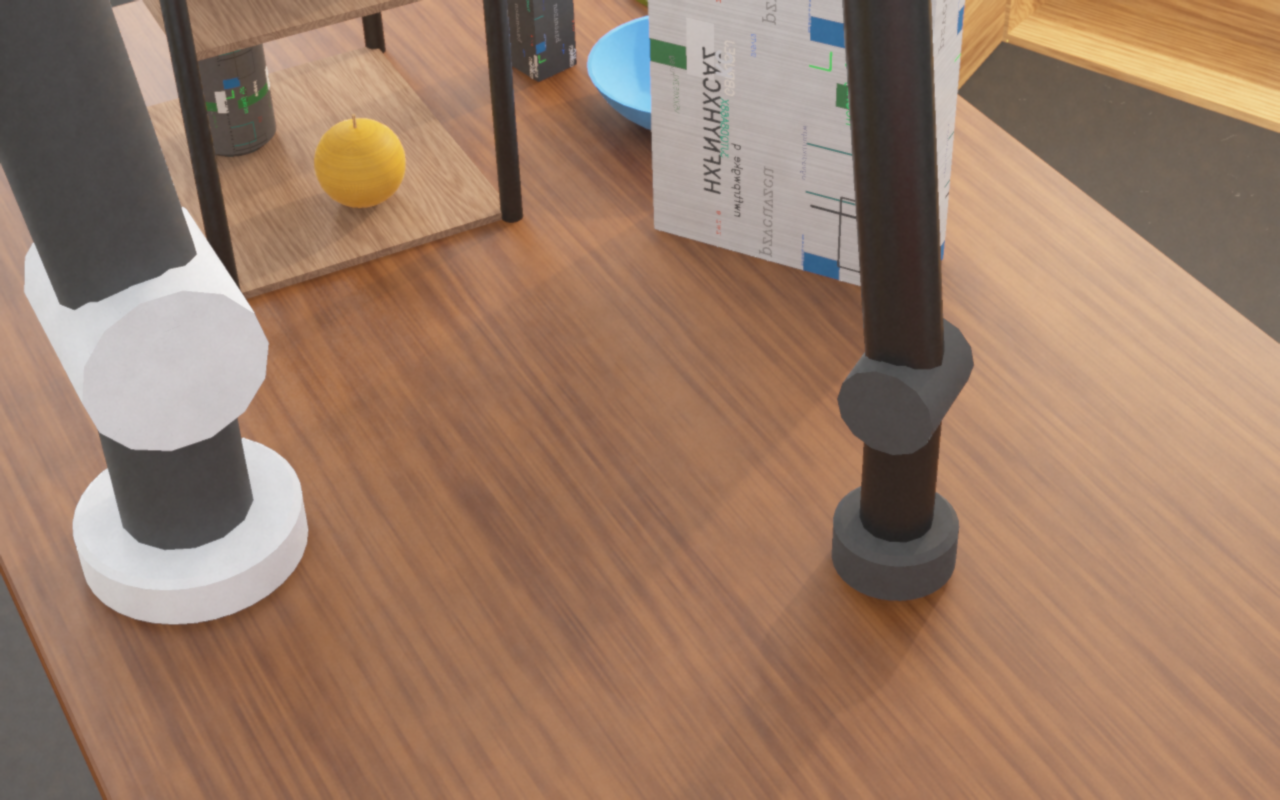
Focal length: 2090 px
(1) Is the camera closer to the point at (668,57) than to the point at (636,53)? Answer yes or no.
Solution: Yes.
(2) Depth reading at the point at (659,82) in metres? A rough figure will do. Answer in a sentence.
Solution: That's 1.4 m.
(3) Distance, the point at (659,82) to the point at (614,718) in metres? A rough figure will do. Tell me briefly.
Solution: Roughly 0.5 m in a straight line.
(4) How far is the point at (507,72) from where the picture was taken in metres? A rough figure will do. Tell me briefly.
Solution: Somewhere near 1.4 m.
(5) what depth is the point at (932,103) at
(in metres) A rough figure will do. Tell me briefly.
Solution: 1.0 m.
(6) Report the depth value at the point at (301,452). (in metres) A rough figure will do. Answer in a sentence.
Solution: It's roughly 1.3 m from the lens.
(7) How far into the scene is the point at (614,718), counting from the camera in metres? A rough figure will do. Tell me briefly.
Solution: Roughly 1.1 m from the viewpoint.
